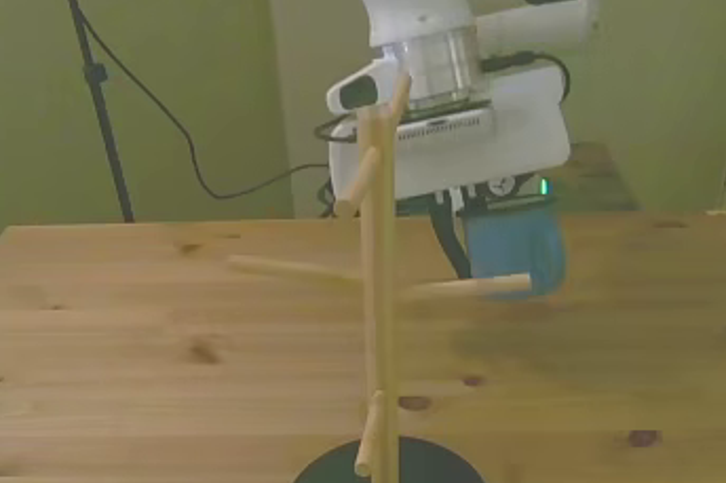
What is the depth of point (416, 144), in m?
0.682
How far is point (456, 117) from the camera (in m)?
0.670
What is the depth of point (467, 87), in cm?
64.7
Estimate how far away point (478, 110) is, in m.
0.667
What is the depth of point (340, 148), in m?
0.683
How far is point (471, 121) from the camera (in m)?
0.672
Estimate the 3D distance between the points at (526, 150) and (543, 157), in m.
0.015
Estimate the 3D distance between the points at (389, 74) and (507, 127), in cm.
10.6
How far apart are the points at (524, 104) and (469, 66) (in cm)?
5.5
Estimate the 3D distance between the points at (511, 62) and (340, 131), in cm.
14.8
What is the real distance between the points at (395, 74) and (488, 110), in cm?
8.2
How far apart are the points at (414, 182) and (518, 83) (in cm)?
11.4
